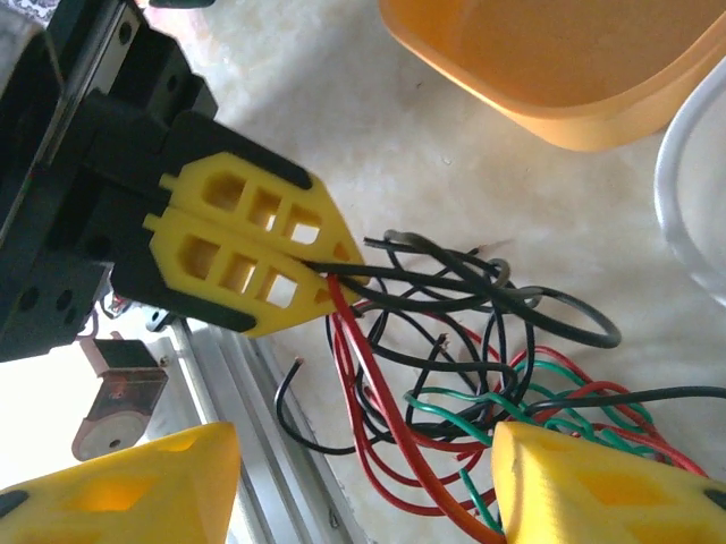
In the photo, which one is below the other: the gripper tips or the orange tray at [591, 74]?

The gripper tips.

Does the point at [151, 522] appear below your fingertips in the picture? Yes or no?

Yes.

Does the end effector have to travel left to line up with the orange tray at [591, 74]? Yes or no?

No.

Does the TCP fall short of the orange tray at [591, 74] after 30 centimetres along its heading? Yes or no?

No.

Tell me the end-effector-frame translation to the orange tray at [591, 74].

Right: 11.3 centimetres; up: 6.8 centimetres; forward: 17.2 centimetres.

